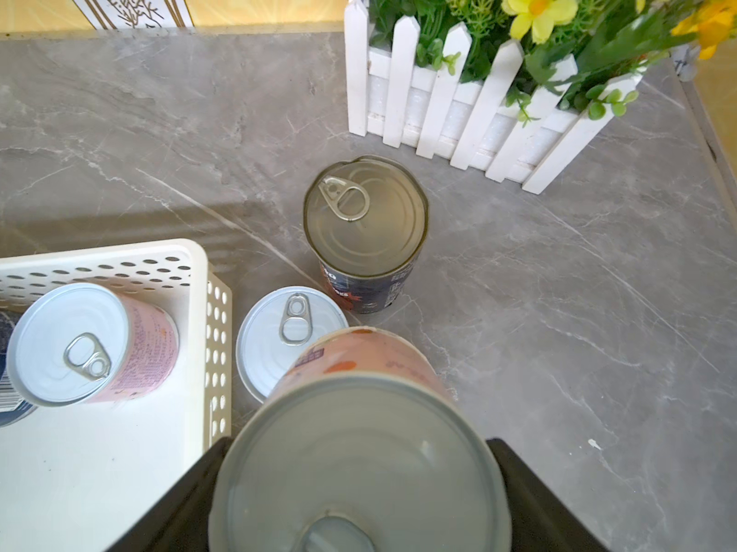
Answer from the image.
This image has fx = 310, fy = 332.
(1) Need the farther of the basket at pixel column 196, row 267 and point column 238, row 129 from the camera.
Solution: point column 238, row 129
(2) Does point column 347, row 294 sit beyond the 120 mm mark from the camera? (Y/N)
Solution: Y
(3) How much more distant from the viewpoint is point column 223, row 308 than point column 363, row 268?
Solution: roughly 66 mm
